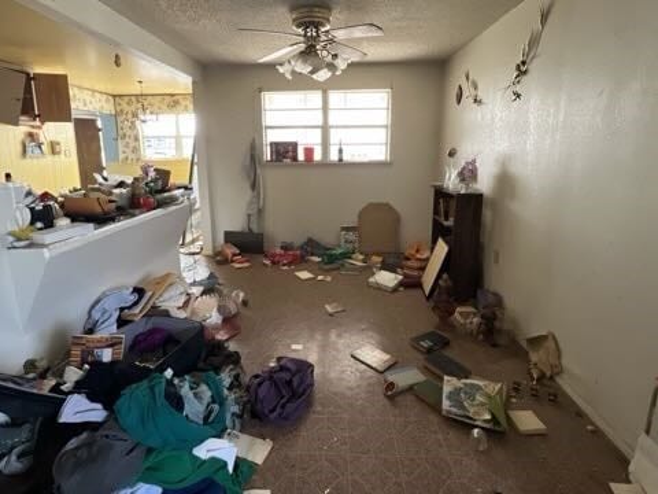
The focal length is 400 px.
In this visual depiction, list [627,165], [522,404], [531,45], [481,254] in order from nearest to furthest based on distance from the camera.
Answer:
[627,165]
[522,404]
[531,45]
[481,254]

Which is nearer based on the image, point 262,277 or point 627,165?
point 627,165

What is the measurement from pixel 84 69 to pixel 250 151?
205 centimetres

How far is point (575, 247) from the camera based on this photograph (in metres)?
2.30

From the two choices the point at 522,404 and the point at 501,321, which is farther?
the point at 501,321

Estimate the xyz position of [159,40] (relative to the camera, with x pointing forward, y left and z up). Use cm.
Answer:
(367, 157, 191)

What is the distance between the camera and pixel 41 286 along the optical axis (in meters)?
2.00

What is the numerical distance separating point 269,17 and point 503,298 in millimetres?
2864

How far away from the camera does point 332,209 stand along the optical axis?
17.5 ft

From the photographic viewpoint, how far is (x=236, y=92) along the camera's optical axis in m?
5.01

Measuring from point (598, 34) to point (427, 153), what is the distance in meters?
3.13

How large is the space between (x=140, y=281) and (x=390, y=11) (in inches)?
113

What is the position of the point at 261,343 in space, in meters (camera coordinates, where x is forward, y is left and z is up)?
(2.93, 0.50, -0.71)

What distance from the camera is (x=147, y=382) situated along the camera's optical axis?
1837 mm

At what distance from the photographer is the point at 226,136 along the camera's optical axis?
5136 millimetres

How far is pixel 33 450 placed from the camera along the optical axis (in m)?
1.70

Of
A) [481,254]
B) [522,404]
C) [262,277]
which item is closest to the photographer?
[522,404]

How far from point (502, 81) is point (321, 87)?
7.97ft

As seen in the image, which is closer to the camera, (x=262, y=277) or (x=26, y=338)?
(x=26, y=338)

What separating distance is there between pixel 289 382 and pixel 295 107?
3921 mm

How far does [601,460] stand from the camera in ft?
6.11

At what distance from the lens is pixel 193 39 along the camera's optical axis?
3692 mm

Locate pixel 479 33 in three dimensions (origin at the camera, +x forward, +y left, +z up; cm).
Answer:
(370, -136, 194)
